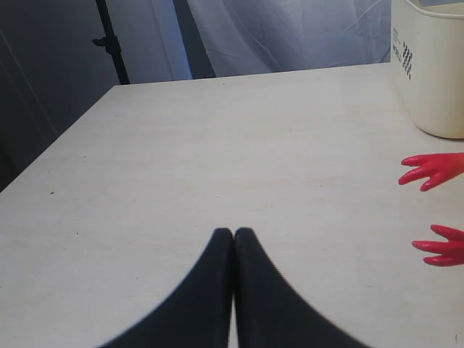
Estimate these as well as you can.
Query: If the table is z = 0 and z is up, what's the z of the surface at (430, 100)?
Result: 4.9 centimeters
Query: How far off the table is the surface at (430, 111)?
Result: 3.6 centimeters
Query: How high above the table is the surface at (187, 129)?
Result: 0.0 centimeters
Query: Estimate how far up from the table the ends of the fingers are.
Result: 16.6 centimeters
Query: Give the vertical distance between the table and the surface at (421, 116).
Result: 2.2 centimeters
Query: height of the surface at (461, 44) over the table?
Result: 11.9 centimeters
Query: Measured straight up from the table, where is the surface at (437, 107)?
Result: 4.5 centimeters
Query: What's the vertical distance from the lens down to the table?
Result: 25.8 centimeters
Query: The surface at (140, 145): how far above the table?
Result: 0.0 centimeters
